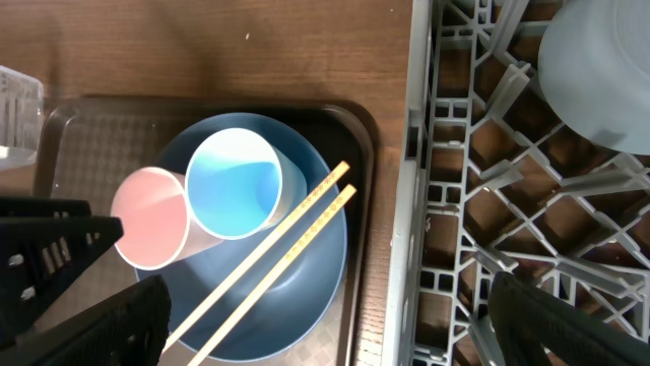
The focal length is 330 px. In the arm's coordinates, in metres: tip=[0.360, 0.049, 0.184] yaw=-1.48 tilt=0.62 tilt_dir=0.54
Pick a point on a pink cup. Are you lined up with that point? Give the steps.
Pink cup: at (164, 238)
Where the gripper would land if lowered straight down: (391, 250)
Offset right in the picture: about -0.155 m
Offset up in the picture: about 0.011 m
Picture right, in the arm's axes = (cos(yaw), sin(yaw)) = (cos(-1.48), sin(-1.48)) = (0.091, -0.996)
Picture up, in the arm's axes = (-sin(yaw), cos(yaw)) = (0.996, 0.091)
Move = offset right * picture right + offset up * picture up = -0.155 * (0.091, -0.996) + 0.011 * (0.996, 0.091) = (-0.003, 0.155) m
New position = tip + move = (0.360, 0.049) + (-0.003, 0.155) = (0.357, 0.204) m
Length of the move = sqrt((-0.003)^2 + 0.155^2) = 0.155 m
Lined up (within 0.02 m)? 0.155 >= 0.02, so no
